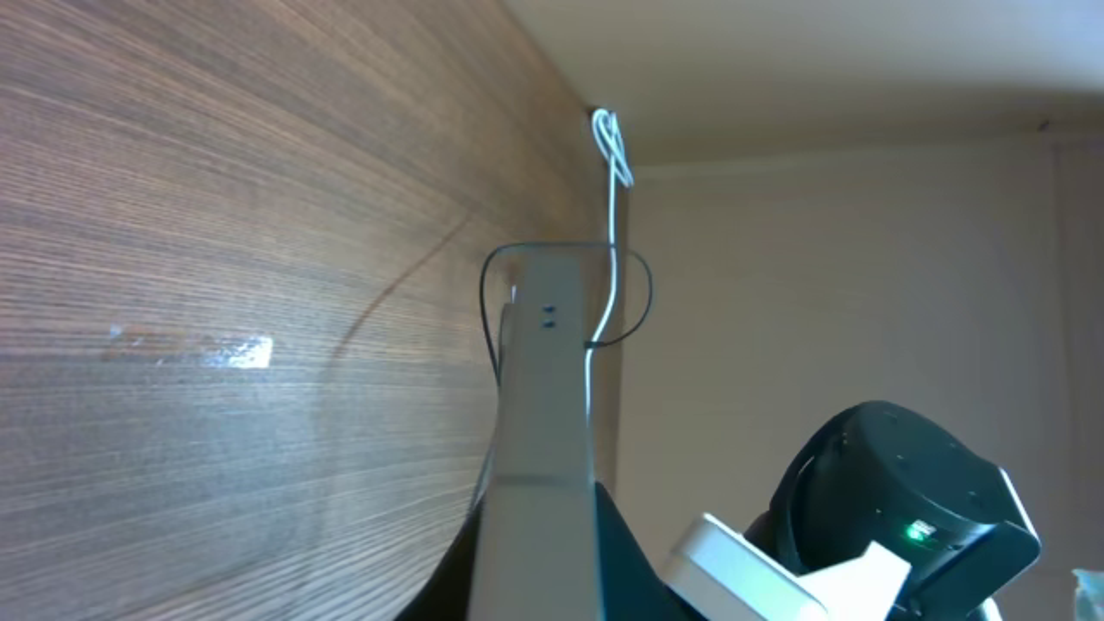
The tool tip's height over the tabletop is 25.4 centimeters.
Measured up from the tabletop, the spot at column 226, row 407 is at 0.0 centimeters.
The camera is 29.2 centimeters above the tabletop.
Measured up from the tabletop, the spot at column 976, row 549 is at 35.2 centimeters.
